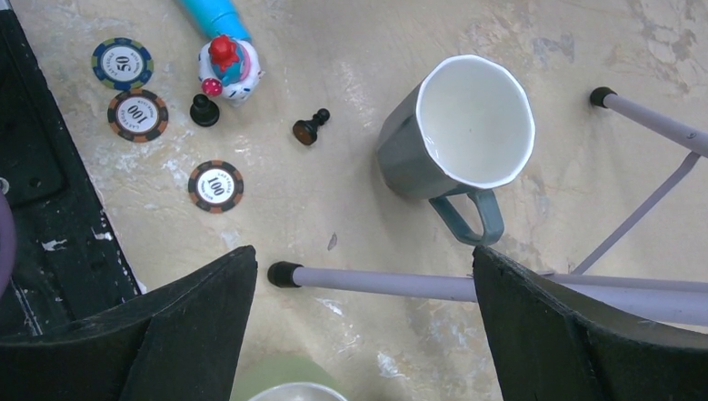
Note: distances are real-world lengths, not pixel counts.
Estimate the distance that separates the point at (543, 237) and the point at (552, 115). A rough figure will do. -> 0.12 m.
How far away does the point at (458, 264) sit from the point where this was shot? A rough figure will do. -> 0.35 m.
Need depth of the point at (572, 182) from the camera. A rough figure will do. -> 0.39 m.
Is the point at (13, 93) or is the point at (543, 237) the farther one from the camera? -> The point at (543, 237).
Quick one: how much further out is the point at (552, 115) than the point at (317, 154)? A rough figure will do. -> 0.07 m.
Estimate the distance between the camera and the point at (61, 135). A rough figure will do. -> 0.28 m.
